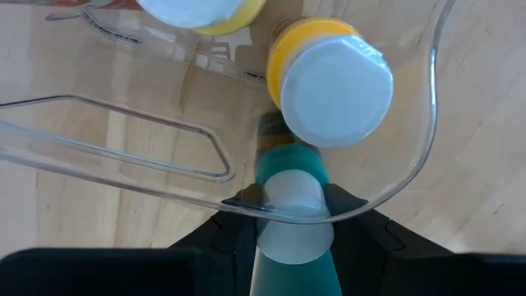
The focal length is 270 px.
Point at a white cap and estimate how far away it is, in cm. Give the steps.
Location: (337, 85)
Opposite edges: (280, 95), (392, 87)
Apparent size = √((392 − 280)² + (95 − 87)²) = 112 px
Actual size ≈ 2.7 cm
Distance = focal length × actual size ÷ apparent size = 270 × 2.7 ÷ 112 = 6.5 cm
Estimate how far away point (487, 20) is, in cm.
14.6
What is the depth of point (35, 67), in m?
0.16
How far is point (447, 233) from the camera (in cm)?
21.6
